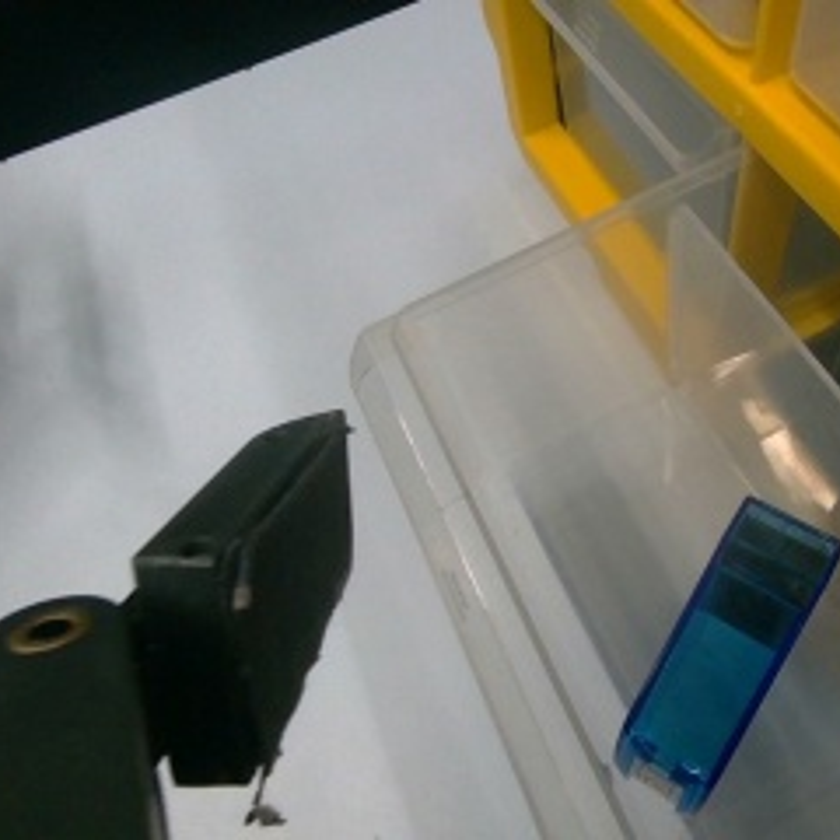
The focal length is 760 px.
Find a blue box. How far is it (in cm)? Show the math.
Pixel: (729, 649)
Endpoints: (660, 780), (796, 519)
Span in pixels = √((796 - 660)² + (780 - 519)²) = 294 px
Physical span ≈ 5.5 cm
Distance = focal length × physical span / span in pixels = 760 × 5.5 / 294 = 14.2 cm
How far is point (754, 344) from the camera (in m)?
0.162
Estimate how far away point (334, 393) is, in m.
0.273
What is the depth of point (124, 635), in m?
0.064
